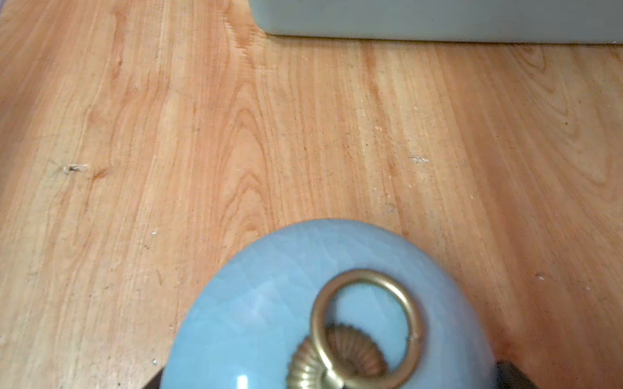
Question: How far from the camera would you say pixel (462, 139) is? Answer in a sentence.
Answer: The photo places pixel (462, 139) at a depth of 21.6 centimeters.

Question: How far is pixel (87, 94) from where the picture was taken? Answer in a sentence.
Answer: Pixel (87, 94) appears at a camera distance of 23.1 centimeters.

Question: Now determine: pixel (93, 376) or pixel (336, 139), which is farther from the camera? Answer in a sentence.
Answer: Depth comparison of pixel (93, 376) and pixel (336, 139): the farther is pixel (336, 139).

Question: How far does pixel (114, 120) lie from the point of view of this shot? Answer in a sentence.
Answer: The distance between the lens and pixel (114, 120) is 22.3 centimeters.

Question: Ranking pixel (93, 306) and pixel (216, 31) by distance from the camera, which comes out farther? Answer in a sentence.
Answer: Comparing how far pixel (93, 306) and pixel (216, 31) are from the camera, the farther is pixel (216, 31).

